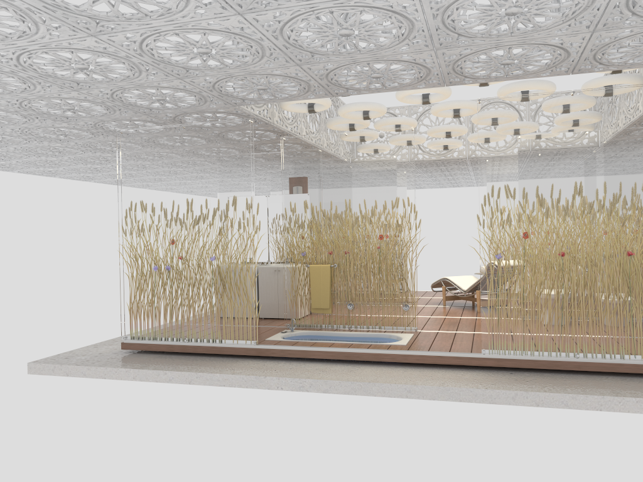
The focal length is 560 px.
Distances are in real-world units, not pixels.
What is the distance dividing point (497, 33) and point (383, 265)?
3515mm

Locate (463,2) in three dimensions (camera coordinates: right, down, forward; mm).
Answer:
(954, -1598, 3734)

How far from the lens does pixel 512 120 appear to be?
5554 mm

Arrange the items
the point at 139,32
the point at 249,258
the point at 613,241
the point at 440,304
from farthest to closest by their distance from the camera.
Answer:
1. the point at 440,304
2. the point at 249,258
3. the point at 613,241
4. the point at 139,32

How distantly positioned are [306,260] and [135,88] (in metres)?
3.09

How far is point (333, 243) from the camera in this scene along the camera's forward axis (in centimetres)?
740

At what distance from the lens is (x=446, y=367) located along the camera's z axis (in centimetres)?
586

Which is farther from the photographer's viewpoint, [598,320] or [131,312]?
[131,312]

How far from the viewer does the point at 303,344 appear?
6.42 metres

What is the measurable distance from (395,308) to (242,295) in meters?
2.03

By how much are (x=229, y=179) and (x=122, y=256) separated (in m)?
1.72

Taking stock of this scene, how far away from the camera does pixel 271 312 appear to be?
8413 mm

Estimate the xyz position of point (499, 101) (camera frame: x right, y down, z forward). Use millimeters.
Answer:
(1785, -1395, 5585)

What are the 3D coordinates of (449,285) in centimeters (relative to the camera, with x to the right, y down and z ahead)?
(230, 80, 1003)

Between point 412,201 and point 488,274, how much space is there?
1.77 metres

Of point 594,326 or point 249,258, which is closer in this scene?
point 594,326

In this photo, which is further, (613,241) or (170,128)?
(170,128)

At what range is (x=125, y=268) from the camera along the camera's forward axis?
22.6 feet

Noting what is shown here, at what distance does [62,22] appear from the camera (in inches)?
155

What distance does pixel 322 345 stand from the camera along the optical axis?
6.33m

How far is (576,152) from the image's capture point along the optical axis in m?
5.39

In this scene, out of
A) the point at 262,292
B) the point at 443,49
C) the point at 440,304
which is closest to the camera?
the point at 443,49

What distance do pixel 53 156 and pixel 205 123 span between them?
16.6ft
